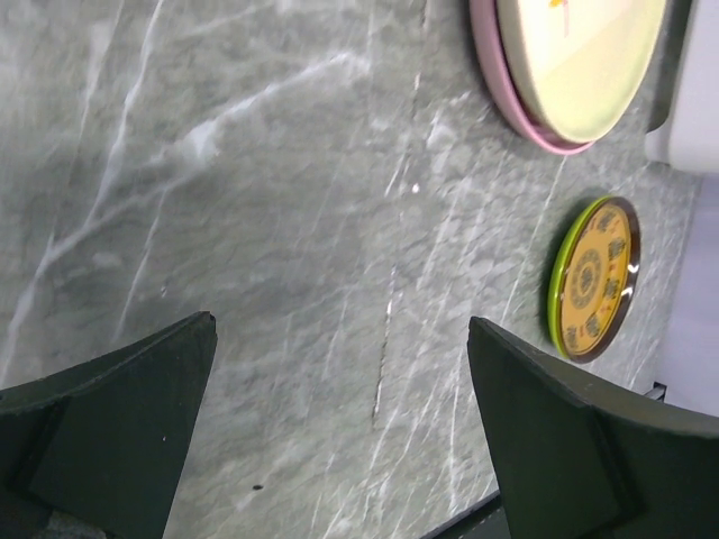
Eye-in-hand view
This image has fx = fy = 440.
the surface at (62,496) depth from viewpoint: 3 in
z offset the surface at (715,177) from the surface at (206,195): 18 in
the surface at (493,392) depth value: 5 in
